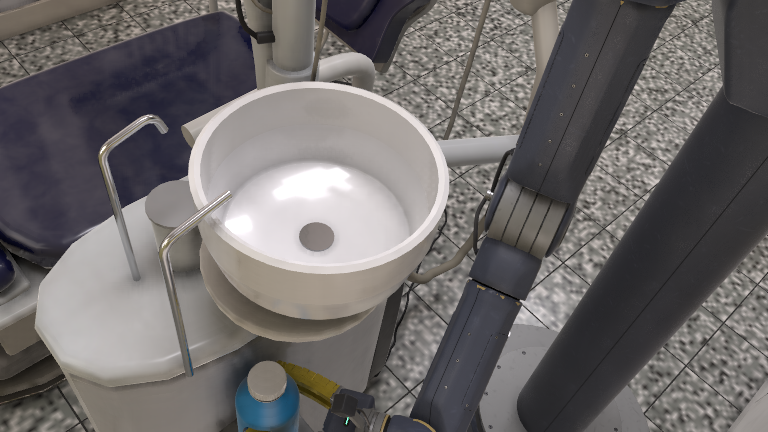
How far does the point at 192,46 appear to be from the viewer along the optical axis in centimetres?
158.0

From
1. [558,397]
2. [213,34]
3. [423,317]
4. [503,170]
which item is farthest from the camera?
[503,170]

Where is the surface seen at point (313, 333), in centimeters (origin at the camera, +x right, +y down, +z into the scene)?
(-8.3, 13.8, 78.8)

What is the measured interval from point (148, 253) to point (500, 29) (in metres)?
1.965

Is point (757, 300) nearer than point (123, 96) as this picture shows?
No

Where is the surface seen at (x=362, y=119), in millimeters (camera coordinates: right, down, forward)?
(-27, -122, 846)

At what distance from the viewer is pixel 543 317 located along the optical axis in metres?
1.769

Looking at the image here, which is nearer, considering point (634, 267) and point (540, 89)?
point (540, 89)

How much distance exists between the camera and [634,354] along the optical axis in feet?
3.574

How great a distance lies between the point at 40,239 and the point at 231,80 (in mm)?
546

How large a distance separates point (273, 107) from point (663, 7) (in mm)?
444

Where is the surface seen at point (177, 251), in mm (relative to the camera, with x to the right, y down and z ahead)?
(-272, 47, 886)

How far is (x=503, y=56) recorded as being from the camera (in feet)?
8.088

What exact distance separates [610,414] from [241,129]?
1.079 metres

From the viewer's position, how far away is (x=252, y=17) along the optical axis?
0.864m

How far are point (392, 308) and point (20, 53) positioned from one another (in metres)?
1.610

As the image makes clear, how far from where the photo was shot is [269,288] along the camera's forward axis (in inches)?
26.92

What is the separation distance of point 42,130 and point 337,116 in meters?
0.811

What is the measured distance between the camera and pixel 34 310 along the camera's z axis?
3.992 ft

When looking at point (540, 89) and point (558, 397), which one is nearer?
point (540, 89)

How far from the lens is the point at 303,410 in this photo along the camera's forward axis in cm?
126.4

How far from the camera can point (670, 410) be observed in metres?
1.645

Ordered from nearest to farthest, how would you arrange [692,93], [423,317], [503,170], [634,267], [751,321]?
[634,267] < [423,317] < [751,321] < [503,170] < [692,93]
